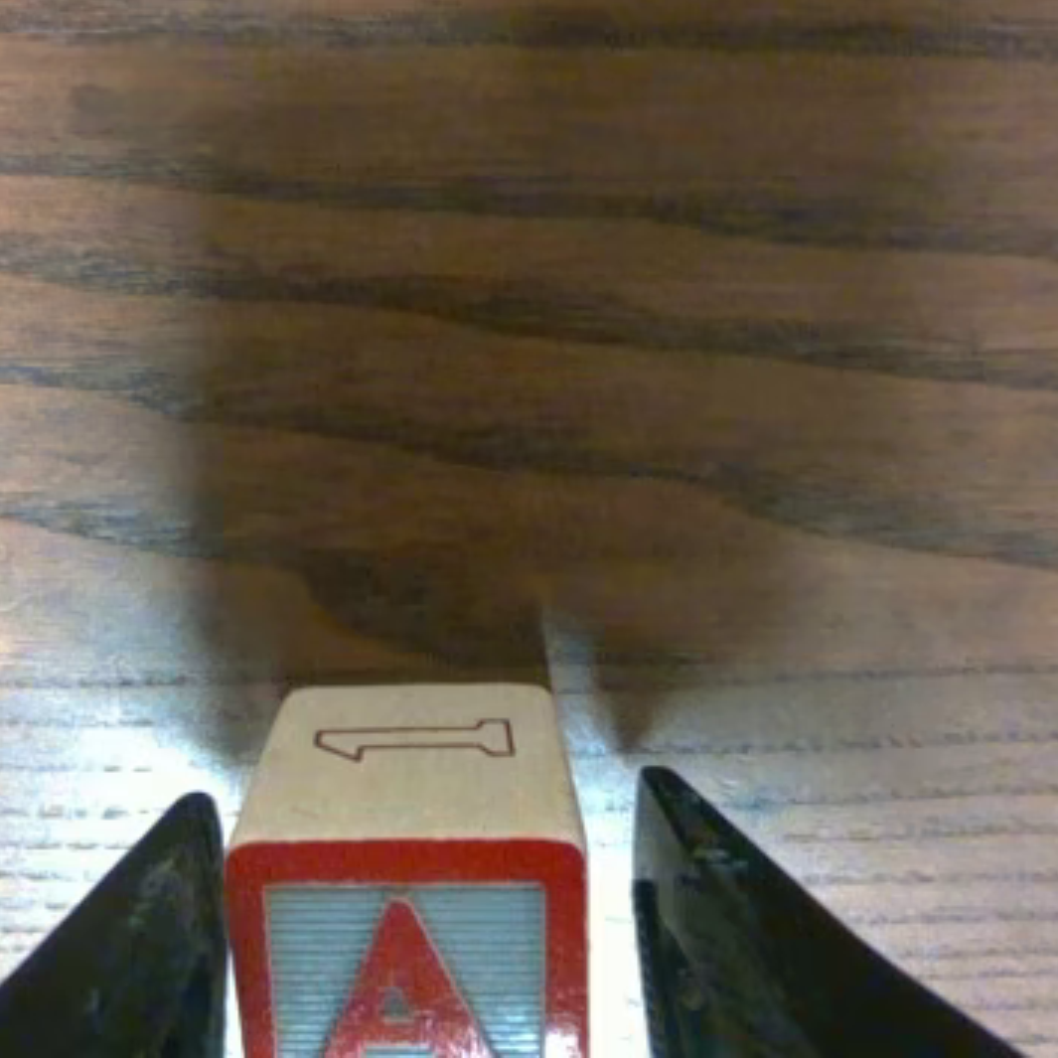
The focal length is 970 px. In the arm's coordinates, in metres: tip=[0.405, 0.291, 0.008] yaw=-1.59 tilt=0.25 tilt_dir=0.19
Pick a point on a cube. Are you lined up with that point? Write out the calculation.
Cube: at (403, 892)
Where the gripper would land: (402, 872)
Gap right in the picture ≈ 0.001 m
Gap up in the picture ≈ 0.008 m, after correcting for the viewing angle (in raw pixels, the point is below the landing spot)
Picture right, in the arm's axes = (cos(yaw), sin(yaw)) = (cos(-1.59), sin(-1.59)) = (-0.019, -1.000)
Picture up, in the arm's axes = (-sin(yaw), cos(yaw)) = (1.000, -0.019)
Move = gap right · picture right + gap up · picture up = 0.001 · (-0.019, -1.000) + 0.008 · (1.000, -0.019) = (0.008, -0.001) m
Goal = tip + move = (0.405, 0.291) + (0.008, -0.001) = (0.413, 0.290) m
Distance to move = √(0.008² + (-0.001)²) = 0.008 m
Lined up (within 0.02 m)? 0.008 < 0.02, so yes
